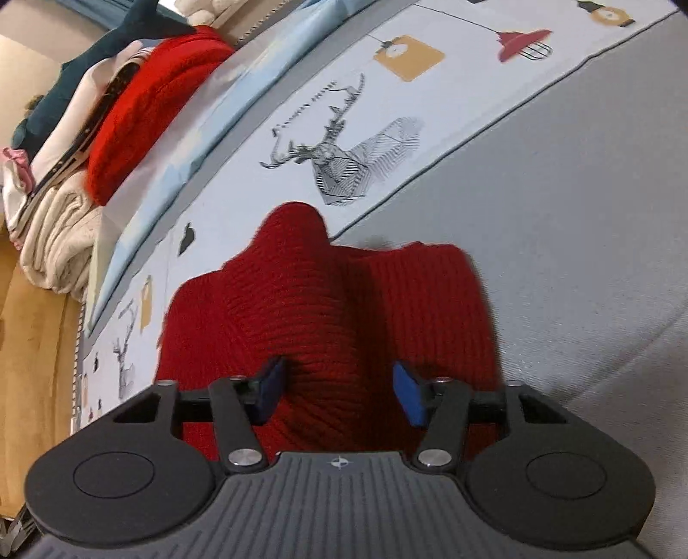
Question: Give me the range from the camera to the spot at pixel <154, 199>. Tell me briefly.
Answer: The depth of the spot at pixel <154, 199> is 0.697 m.

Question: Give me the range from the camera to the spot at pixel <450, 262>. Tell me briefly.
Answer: The depth of the spot at pixel <450, 262> is 0.176 m.

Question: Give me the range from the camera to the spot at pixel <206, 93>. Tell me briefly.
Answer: The depth of the spot at pixel <206, 93> is 0.628 m.

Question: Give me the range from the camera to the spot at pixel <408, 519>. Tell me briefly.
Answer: The depth of the spot at pixel <408, 519> is 0.041 m.

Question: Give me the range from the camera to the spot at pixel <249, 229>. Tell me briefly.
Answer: The depth of the spot at pixel <249, 229> is 0.384 m.

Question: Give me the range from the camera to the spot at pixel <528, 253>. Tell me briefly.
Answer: The depth of the spot at pixel <528, 253> is 0.177 m.

